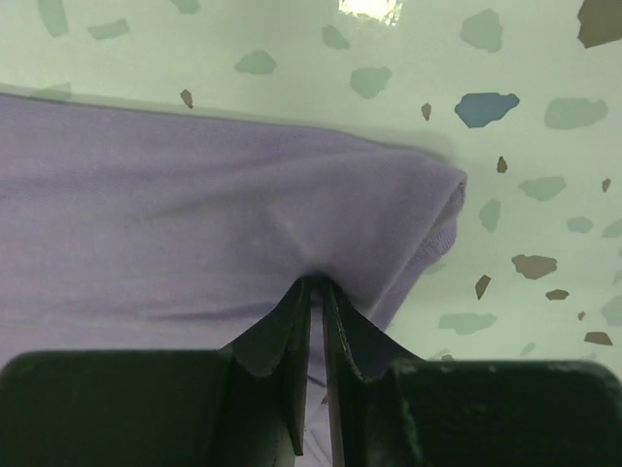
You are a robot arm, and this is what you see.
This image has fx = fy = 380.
depth of the spot at <229, 75>
Use cm.
=> 11.0 centimeters
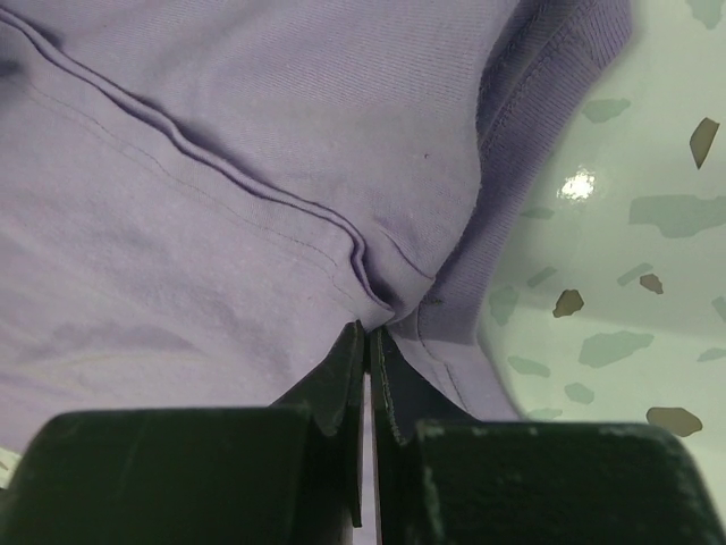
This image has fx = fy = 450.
depth of the spot at <218, 53>
Use cm.
=> 13.8 centimeters
